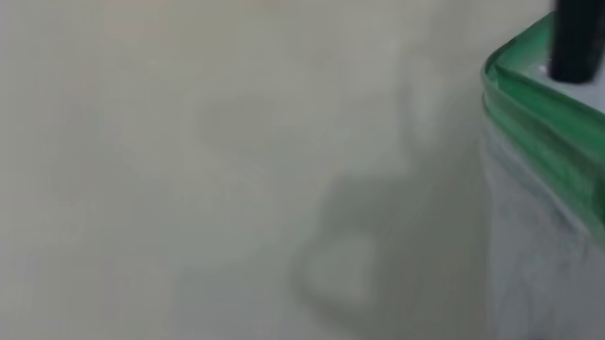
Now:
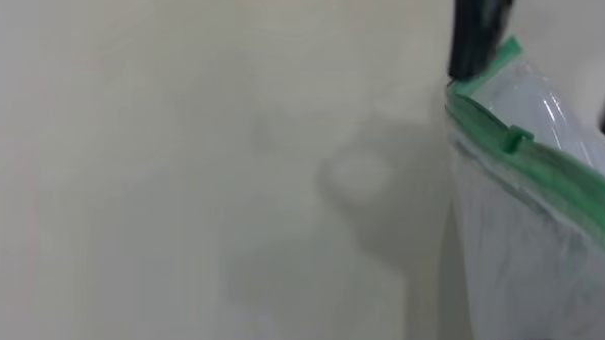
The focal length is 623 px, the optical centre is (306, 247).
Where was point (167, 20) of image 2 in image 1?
[9, 49]
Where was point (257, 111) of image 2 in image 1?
[128, 141]
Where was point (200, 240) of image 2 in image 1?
[80, 312]
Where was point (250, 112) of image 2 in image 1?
[120, 143]
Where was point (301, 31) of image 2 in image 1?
[167, 35]
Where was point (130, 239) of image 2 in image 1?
out of view
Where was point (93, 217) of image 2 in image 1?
out of view
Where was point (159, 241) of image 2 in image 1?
[31, 322]
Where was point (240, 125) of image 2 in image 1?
[110, 160]
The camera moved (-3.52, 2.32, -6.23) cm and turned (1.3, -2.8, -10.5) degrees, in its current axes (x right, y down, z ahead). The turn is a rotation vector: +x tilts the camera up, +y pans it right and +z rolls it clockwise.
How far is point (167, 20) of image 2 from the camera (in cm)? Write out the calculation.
In image 1: (9, 49)
Lens distortion: small
With the camera's turn undone = (9, 49) rotated by (-1.3, 2.8, 10.5) degrees = (86, 22)
Parallax in x = 86 - 167 = -81 px
Pixels from centre = 86 - 306 = -220 px
Depth = (focal length * move right - pixels from centre * move ahead) / parallax = (623 * (-3.52) - (-220) * (-6.23)) / (-81) = (-2192.96 - 1370.6) / (-81) = -3563.56 / (-81) = 44.0 cm
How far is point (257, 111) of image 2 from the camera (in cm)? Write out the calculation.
In image 1: (128, 141)
Lens distortion: small
With the camera's turn undone = (128, 141) rotated by (-1.3, 2.8, 10.5) degrees = (182, 129)
Parallax in x = 182 - 257 = -75 px
Pixels from centre = 182 - 306 = -124 px
Depth = (focal length * move right - pixels from centre * move ahead) / parallax = (623 * (-3.52) - (-124) * (-6.23)) / (-75) = (-2192.96 - 772.52) / (-75) = -2965.48 / (-75) = 39.5 cm
